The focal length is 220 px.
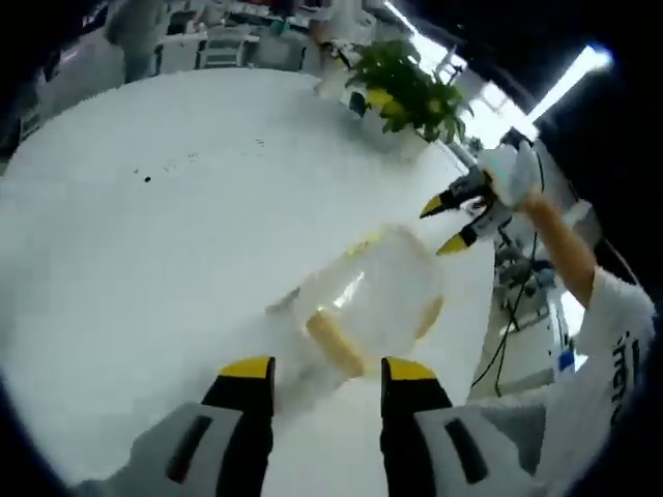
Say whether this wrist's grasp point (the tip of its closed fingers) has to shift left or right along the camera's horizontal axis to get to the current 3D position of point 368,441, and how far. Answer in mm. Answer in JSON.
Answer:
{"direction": "right", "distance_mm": 50}

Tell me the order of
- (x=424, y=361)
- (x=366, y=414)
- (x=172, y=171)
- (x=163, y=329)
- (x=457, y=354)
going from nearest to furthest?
(x=163, y=329) < (x=366, y=414) < (x=172, y=171) < (x=424, y=361) < (x=457, y=354)

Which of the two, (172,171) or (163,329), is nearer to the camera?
(163,329)

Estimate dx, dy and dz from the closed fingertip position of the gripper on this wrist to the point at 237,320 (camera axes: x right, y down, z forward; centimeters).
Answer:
(-8.6, 1.2, 7.2)

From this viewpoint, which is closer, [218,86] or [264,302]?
[264,302]

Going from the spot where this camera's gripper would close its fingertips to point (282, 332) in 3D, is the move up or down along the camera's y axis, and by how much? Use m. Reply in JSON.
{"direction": "down", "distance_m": 0.027}

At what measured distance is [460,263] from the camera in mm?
477

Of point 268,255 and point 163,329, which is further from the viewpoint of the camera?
point 268,255

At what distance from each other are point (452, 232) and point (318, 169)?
409mm

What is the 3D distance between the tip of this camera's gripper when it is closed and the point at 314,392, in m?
0.113

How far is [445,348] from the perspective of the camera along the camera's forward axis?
312mm

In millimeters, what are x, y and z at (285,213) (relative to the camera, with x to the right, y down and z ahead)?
(-58, -59, 291)

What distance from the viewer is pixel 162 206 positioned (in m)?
0.207

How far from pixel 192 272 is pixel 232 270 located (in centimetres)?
4.5

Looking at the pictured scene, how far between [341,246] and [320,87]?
66.4 centimetres

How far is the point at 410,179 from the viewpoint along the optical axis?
0.568m

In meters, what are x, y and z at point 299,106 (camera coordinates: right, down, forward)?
(-0.079, -0.432, 0.514)

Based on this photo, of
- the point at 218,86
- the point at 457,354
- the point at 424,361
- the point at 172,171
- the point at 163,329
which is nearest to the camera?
the point at 163,329

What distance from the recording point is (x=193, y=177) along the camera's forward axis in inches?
9.72

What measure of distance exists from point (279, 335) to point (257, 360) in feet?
0.404

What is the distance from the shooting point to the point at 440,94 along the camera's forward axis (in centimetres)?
36.3

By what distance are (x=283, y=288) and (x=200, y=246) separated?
0.105m

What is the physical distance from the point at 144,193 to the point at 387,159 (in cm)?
58.2

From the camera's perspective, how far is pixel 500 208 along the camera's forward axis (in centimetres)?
22.5

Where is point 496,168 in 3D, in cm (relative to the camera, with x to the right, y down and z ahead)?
(19.8, -10.4, 18.3)

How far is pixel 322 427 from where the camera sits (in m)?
0.175

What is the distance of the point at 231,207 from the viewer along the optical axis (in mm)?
255
